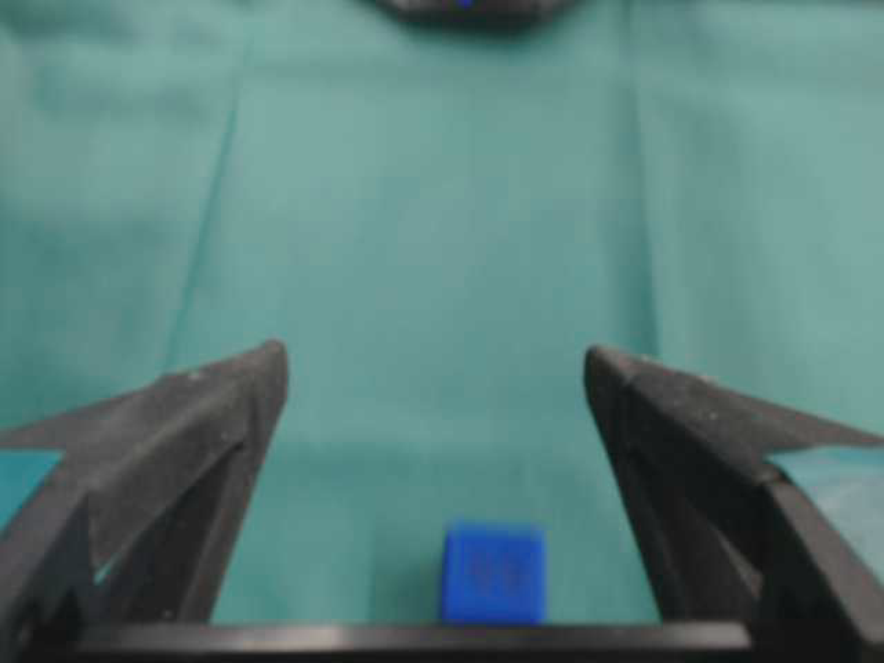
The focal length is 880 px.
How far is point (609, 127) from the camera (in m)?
0.53
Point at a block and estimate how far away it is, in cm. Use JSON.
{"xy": [493, 572], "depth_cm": 33.6}
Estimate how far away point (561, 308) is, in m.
0.45
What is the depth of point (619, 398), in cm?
14.5
